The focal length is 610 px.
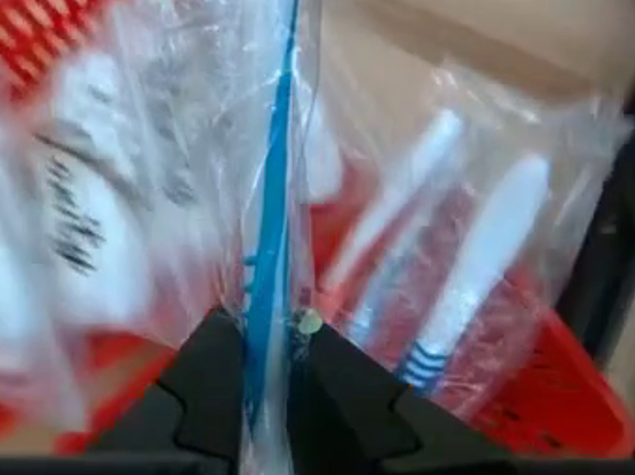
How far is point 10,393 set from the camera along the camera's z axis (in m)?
0.160

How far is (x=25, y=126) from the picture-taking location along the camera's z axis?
0.156m

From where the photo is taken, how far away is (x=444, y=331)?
175 mm

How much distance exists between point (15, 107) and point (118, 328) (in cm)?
7.0

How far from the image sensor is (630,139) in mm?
258

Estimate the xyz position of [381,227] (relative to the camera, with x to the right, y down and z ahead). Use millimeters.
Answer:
(16, -3, 171)

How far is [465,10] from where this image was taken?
25.9cm

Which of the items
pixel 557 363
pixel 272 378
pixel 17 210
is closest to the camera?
pixel 272 378

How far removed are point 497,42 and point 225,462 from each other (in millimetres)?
242

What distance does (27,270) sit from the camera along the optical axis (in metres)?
0.153

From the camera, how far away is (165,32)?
16.2 centimetres

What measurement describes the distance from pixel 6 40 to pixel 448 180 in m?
0.139

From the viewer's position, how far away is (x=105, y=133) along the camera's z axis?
159mm

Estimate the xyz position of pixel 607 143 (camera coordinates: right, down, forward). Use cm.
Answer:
(11.2, -3.7, 26.3)

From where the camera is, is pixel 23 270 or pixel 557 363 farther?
pixel 557 363

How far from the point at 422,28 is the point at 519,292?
12.2 centimetres
